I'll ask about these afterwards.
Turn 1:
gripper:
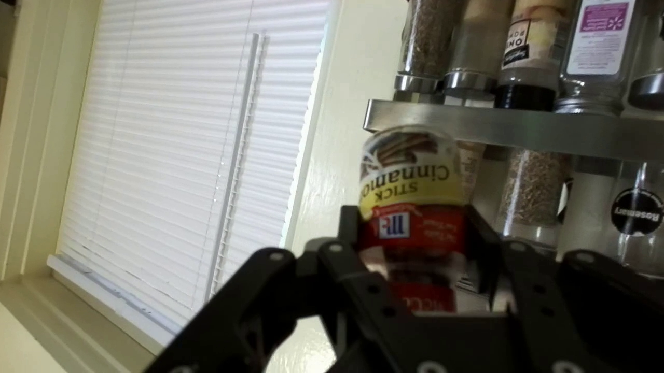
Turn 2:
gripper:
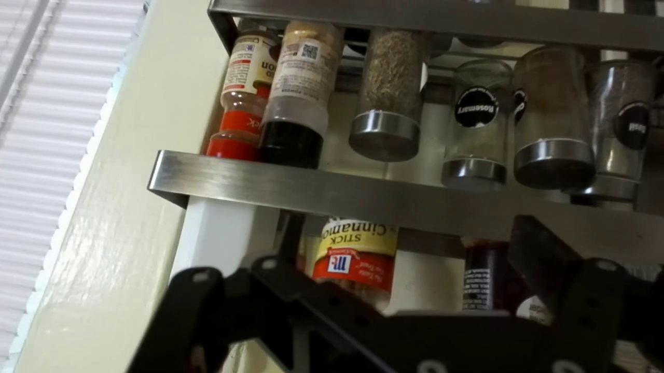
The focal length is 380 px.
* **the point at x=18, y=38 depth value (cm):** 45.7
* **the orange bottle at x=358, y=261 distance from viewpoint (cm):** 19.8
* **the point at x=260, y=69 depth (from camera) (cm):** 27.6
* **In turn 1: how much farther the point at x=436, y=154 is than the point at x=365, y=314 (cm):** 6.4
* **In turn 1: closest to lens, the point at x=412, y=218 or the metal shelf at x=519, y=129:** point at x=412, y=218
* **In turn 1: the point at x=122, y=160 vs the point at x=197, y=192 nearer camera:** point at x=197, y=192
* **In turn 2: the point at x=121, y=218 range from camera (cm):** 27.8
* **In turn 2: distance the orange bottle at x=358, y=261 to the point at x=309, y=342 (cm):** 10.2
